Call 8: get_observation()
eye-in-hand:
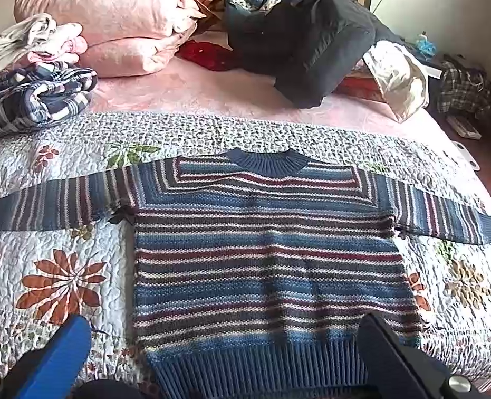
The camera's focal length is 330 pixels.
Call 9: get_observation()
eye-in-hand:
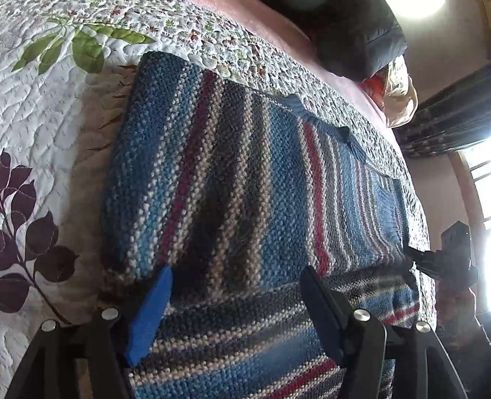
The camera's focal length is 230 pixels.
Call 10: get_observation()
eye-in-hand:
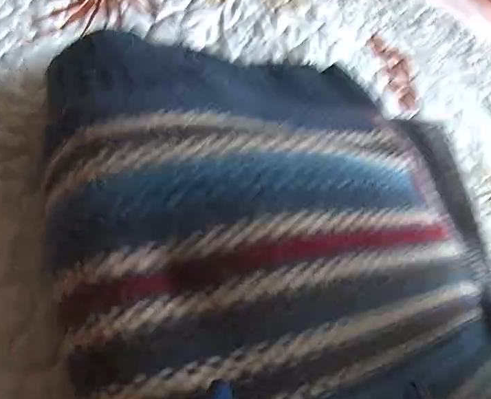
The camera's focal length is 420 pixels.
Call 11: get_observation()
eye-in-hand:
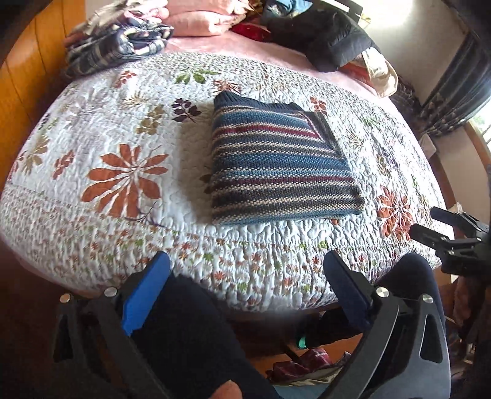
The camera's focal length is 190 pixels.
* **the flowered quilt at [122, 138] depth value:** 11.8in.
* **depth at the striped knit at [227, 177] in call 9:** 5.5in.
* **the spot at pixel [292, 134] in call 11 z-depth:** 12.0in.
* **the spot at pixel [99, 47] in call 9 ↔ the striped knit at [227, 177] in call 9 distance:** 6.5in.
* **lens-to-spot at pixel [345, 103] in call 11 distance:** 20.2in.
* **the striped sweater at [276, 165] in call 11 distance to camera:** 10.5in.
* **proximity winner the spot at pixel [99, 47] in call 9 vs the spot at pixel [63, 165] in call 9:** The spot at pixel [63, 165] in call 9.
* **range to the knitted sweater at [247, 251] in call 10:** 5.4in.
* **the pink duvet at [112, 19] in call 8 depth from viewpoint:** 33.2in.
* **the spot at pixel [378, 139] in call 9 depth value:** 19.2in.
